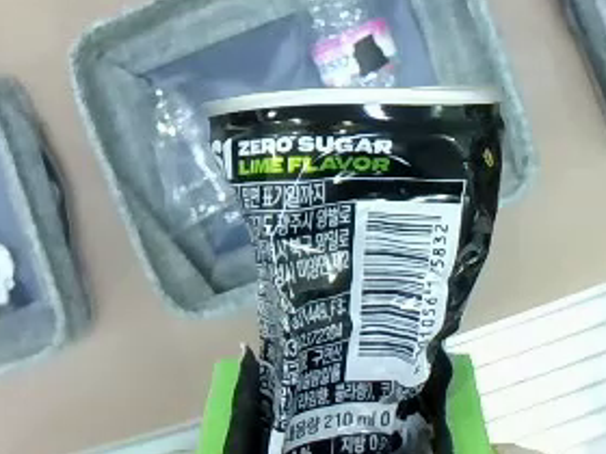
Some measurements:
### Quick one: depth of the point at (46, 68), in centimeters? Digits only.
60.8

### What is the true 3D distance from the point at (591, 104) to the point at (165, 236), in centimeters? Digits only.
34.8

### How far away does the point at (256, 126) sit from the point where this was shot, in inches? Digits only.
4.6

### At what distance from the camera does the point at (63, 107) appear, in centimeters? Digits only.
61.1

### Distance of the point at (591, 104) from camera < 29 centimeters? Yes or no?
No

